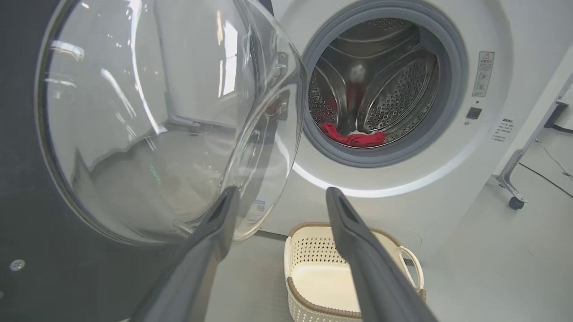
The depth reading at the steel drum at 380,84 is 728 mm.
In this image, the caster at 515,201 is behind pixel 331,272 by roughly 358 mm.
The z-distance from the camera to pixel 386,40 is 650 mm.
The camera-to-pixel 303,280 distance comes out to 577 mm.
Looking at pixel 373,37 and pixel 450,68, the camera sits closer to pixel 450,68.
